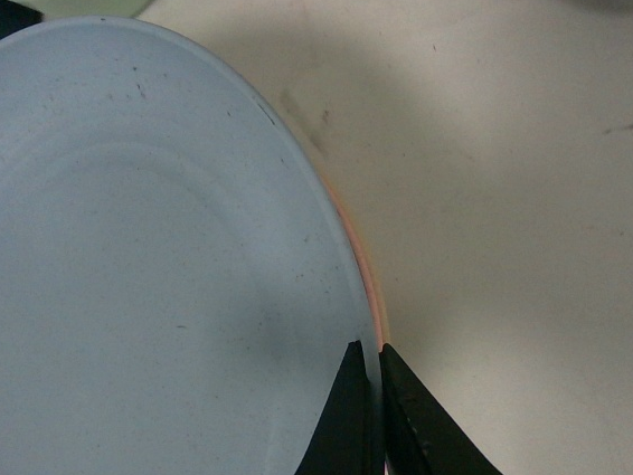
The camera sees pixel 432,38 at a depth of seven inches.
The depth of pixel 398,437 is three inches.
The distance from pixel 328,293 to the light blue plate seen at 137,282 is three inches.
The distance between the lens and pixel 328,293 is five inches.
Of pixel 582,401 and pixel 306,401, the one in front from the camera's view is pixel 306,401.
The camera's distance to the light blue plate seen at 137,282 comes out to six inches.
